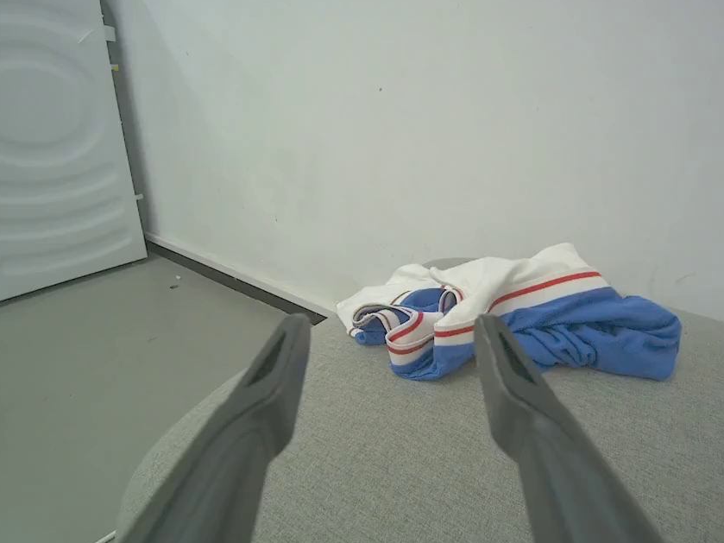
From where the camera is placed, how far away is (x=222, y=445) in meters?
0.069

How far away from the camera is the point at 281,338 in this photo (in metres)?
0.093

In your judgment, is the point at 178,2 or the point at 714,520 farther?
the point at 178,2

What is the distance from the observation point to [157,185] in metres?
1.371

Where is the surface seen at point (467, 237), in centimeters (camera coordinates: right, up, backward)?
(19.2, 6.0, -77.0)

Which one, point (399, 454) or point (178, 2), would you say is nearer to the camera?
point (399, 454)

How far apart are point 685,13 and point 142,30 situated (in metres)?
1.227

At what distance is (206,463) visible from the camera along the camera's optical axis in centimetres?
6.6

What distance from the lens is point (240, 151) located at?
1.078 metres

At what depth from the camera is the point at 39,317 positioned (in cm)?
118.9

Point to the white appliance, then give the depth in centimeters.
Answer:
[19, 130], 104.5 centimeters

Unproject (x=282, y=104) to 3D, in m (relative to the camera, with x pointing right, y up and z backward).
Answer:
(-0.173, 0.360, -0.939)

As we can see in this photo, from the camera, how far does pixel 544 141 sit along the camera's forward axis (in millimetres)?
628

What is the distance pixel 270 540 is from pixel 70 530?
22.98 inches

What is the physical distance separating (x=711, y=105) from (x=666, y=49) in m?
0.092

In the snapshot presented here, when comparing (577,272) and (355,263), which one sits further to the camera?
(355,263)

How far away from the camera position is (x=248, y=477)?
69 millimetres

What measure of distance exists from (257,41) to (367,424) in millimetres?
886
